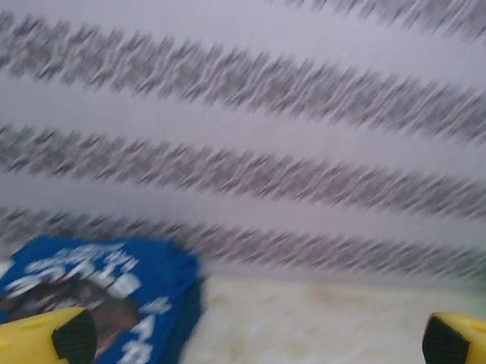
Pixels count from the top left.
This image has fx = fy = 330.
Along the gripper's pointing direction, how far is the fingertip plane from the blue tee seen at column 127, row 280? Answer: 280 millimeters
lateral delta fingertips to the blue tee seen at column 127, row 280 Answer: 173 millimeters left
